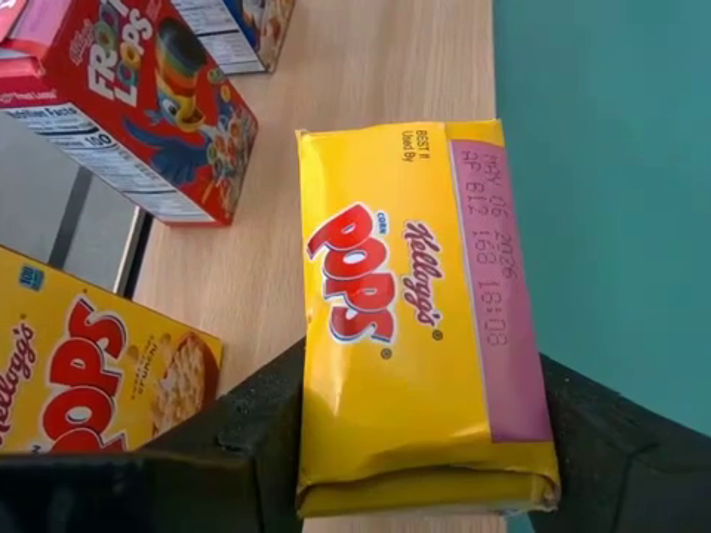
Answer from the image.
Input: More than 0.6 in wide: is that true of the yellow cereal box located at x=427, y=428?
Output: yes
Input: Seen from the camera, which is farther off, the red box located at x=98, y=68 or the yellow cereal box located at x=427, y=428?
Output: My answer is the red box.
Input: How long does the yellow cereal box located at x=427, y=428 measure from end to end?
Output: Best guess, 2.8 in.
